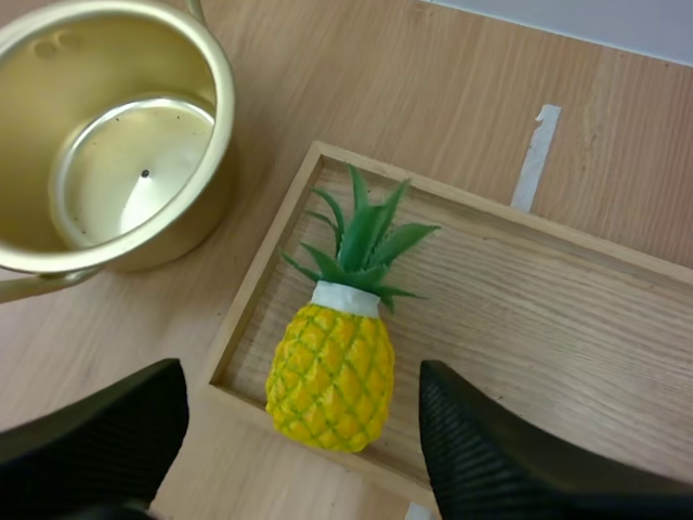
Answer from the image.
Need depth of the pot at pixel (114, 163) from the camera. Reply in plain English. The pot at pixel (114, 163) lies at roughly 284 mm from the camera.
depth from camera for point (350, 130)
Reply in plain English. The depth of point (350, 130) is 283 mm.
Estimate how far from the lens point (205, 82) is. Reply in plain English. By my estimate, point (205, 82) is 265 mm from the camera.
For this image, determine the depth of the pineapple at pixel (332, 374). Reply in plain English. The distance from the camera to the pineapple at pixel (332, 374) is 175 mm.
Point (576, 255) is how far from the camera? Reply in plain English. The z-distance from the camera to point (576, 255) is 235 mm.
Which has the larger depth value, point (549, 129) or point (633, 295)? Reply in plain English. Between point (633, 295) and point (549, 129), the one that lies farther from the camera is point (549, 129).
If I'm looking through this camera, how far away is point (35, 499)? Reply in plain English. Point (35, 499) appears at a camera distance of 63 mm.
